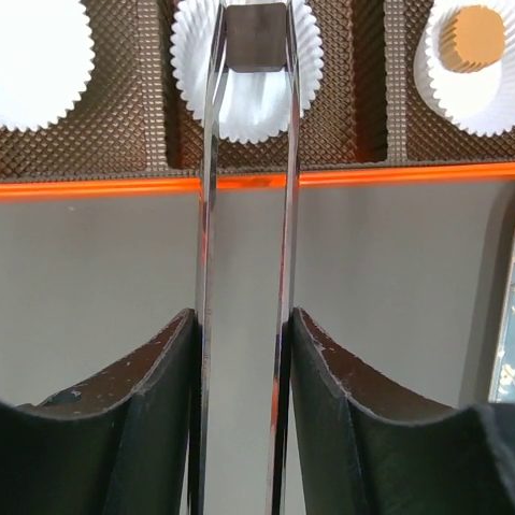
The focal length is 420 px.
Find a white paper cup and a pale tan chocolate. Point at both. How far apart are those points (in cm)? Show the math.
White paper cup: pixel (486, 101), depth ~ 21.5 cm
Pale tan chocolate: pixel (472, 39), depth ~ 20.4 cm
Difference across the image ~ 3.0 cm
Depth difference = 21.5 - 20.4 = 1.1 cm
Distance = sqrt(difference across the image**2 + depth difference**2) = sqrt(3.0**2 + 1.1**2) = 3.2 cm
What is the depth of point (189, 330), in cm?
12.2
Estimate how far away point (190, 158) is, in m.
0.206
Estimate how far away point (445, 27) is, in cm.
20.7
